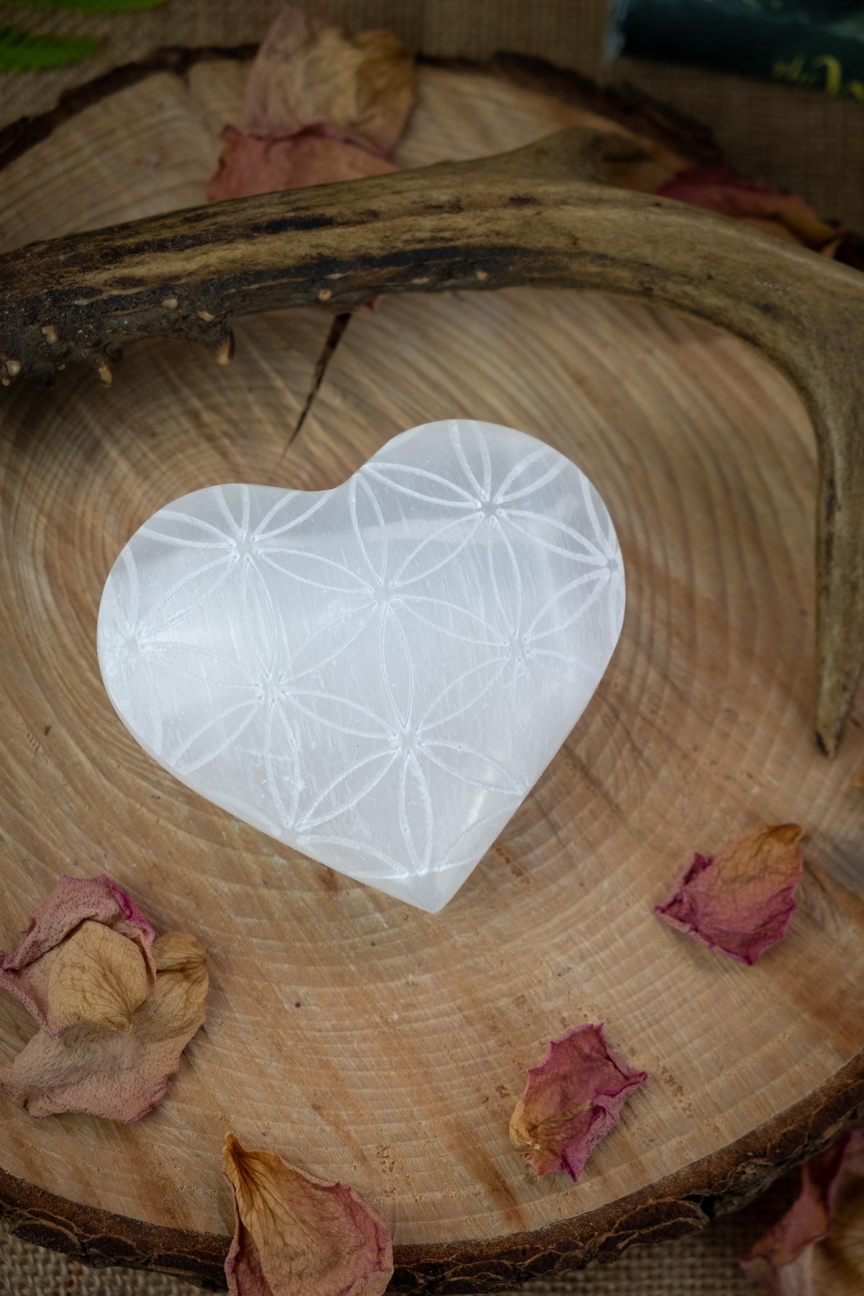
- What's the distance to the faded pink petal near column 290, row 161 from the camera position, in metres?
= 0.24
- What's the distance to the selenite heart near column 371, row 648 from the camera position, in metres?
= 0.22
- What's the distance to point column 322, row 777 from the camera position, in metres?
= 0.22
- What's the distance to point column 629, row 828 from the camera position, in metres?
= 0.23
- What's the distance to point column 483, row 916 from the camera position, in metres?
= 0.23
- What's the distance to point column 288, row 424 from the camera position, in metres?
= 0.24
